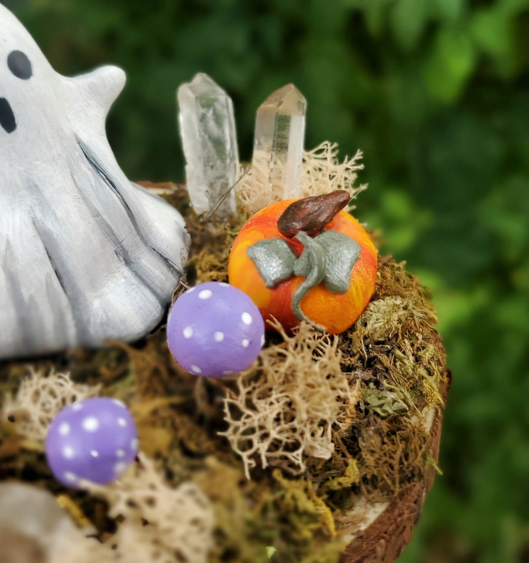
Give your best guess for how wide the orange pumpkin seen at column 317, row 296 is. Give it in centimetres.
About 3 cm.
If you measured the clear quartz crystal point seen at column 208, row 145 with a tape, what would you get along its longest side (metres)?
It's about 0.03 m long.
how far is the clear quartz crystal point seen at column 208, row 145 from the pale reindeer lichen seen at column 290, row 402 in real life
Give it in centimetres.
Just about 6 cm.
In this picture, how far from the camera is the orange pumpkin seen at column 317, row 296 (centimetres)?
The depth is 17 cm.
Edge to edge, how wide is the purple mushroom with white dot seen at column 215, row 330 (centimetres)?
I'd estimate 2 cm.
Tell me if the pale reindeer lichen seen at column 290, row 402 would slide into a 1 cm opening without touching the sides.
no
